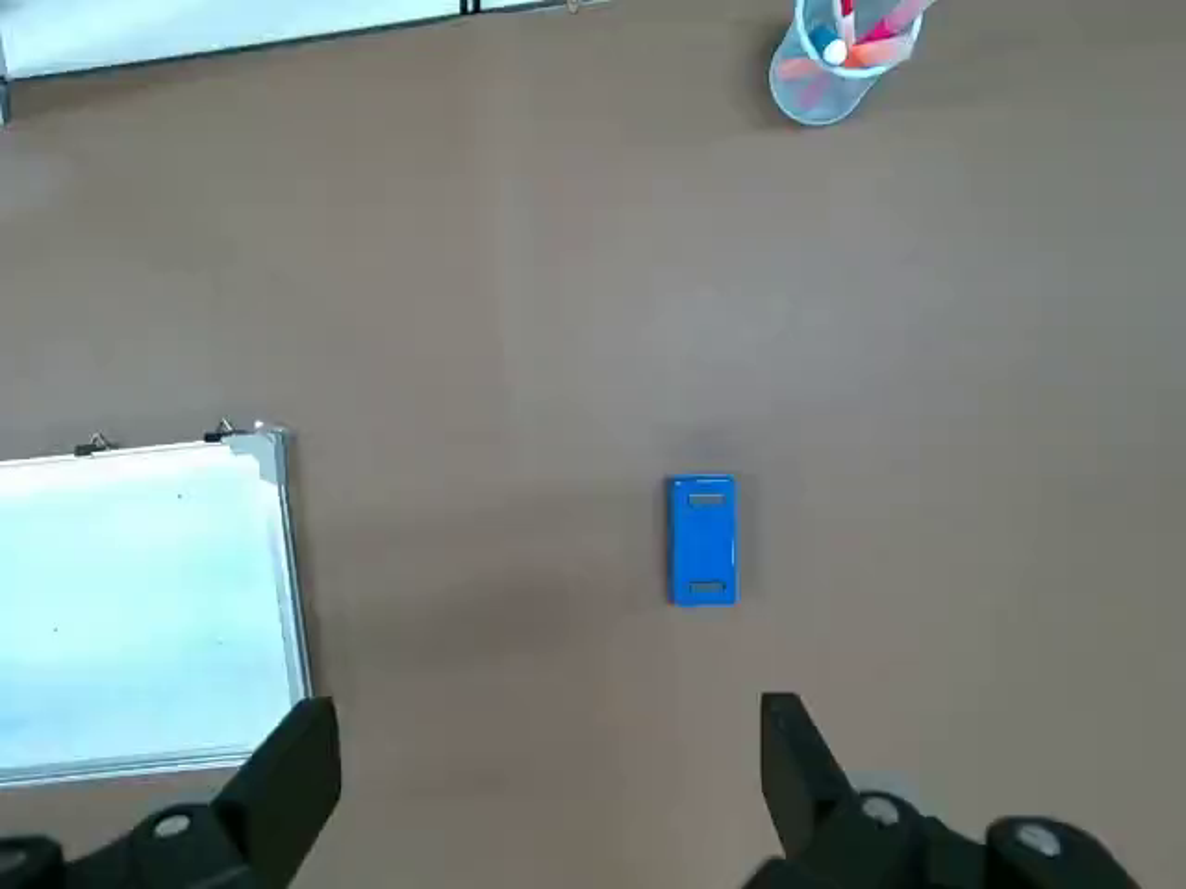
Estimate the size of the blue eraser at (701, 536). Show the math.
Real size ≈ 10.8 cm
Opposite edges: (700, 474), (703, 604)
Size in the image = sqrt((703 - 700)^2 + (604 - 474)^2) = 130 px
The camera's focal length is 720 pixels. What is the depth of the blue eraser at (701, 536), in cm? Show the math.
Distance from the camera = focal length * real size / size in the image = 720 * 10.8 / 130 = 59.8 cm
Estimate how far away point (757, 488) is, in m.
0.617
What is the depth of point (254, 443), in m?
0.622
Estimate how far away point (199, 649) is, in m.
0.641
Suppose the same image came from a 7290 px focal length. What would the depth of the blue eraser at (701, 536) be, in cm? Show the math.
Distance from the camera = focal length * real size / size in the image = 7290 * 10.8 / 130 = 605.6 cm
